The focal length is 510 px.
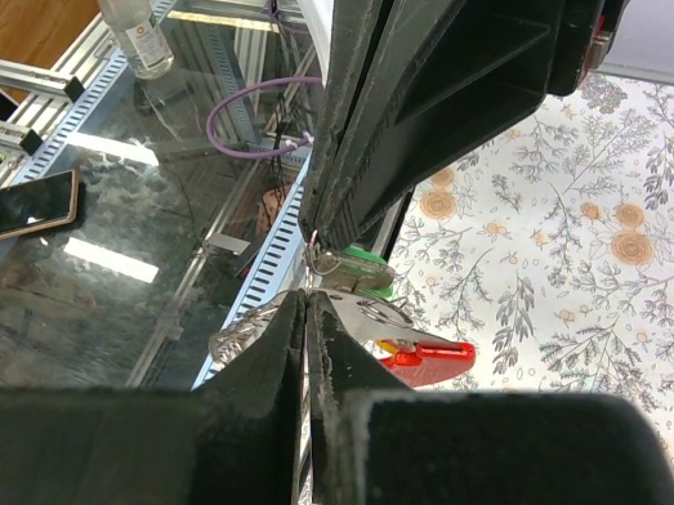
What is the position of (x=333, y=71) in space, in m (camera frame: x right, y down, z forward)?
(-0.001, -0.044, 0.121)

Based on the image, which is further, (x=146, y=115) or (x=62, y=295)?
(x=146, y=115)

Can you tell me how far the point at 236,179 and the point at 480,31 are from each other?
20.25 inches

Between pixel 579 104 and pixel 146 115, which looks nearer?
pixel 579 104

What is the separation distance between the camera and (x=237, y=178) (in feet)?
2.042

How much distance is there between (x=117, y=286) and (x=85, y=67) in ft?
1.309

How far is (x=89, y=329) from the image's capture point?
543mm

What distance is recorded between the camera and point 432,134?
0.143m

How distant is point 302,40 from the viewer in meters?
0.733

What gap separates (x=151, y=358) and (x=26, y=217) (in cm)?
26.4

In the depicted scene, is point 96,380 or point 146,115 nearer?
point 96,380

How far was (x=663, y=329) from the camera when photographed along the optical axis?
0.493 meters

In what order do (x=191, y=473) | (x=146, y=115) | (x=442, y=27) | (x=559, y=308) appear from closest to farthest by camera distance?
(x=191, y=473)
(x=442, y=27)
(x=559, y=308)
(x=146, y=115)

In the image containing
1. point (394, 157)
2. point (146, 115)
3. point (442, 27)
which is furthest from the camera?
point (146, 115)

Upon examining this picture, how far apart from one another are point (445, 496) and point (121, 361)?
0.555 meters

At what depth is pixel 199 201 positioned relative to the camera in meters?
0.610

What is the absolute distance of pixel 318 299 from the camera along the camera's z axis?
5.37 inches

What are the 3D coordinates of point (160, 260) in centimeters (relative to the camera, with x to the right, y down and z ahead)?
(-20.5, 1.0, 57.6)

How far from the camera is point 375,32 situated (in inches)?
4.53

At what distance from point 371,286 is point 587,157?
1.689 feet

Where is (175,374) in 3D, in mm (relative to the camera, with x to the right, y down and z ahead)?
(-165, 125, 512)

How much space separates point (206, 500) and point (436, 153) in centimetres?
12.7

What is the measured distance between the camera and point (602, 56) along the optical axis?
0.146 meters
